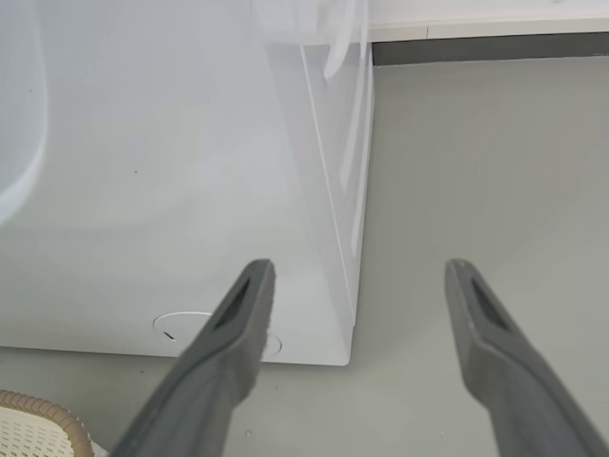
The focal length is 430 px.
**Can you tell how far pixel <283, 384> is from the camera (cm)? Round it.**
About 45 centimeters.

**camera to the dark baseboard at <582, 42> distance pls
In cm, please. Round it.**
It's roughly 68 centimeters from the lens.

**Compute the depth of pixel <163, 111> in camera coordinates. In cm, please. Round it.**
Depth: 20 centimeters.

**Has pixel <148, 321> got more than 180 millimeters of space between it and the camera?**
yep

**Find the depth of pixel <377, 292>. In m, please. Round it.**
0.50 meters.

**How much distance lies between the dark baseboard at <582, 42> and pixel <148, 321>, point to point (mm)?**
Close to 777 millimeters.

